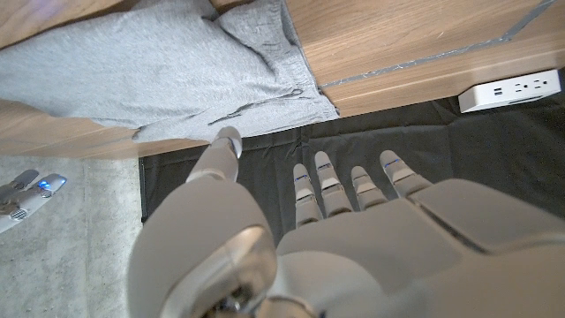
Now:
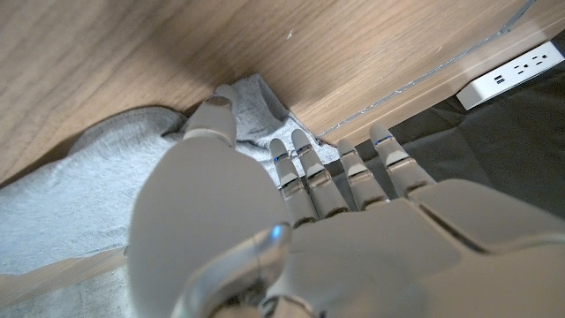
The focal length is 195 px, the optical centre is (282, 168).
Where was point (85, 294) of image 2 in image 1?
[87, 170]
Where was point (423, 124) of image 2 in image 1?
[420, 113]
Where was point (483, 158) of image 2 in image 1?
[456, 159]
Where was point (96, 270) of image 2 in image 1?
[100, 152]
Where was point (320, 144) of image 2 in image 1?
[321, 94]
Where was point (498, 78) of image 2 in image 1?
[497, 90]
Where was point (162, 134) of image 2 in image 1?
[202, 16]
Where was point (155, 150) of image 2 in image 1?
[194, 28]
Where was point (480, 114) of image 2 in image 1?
[471, 120]
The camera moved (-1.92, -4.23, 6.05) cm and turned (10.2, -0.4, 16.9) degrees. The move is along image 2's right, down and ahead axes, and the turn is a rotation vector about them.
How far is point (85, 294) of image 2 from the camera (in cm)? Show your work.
In image 1: (87, 170)
Lens distortion: small, but non-square pixels can throw off triangulation
Estimated depth ≈ 71.2 cm
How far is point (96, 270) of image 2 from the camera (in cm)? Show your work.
In image 1: (100, 152)
Lens distortion: small, but non-square pixels can throw off triangulation
Estimated depth ≈ 64.9 cm
